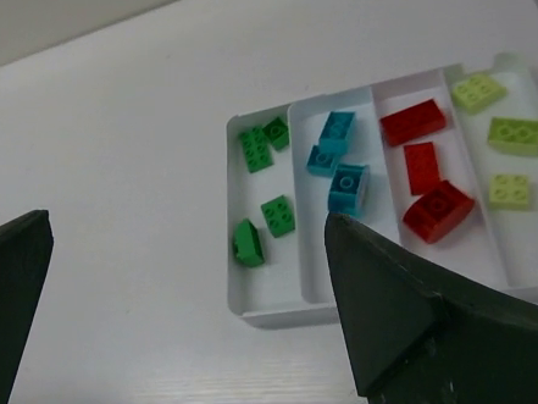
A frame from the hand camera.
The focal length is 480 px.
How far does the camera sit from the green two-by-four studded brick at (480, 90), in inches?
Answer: 21.0 inches
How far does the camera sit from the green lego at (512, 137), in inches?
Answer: 19.4 inches
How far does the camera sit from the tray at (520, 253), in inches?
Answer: 17.6 inches
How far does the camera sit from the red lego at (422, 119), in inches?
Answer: 21.2 inches
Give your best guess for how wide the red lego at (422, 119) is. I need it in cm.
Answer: 3.5 centimetres
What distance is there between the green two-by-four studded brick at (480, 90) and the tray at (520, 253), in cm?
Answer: 18.7 centimetres
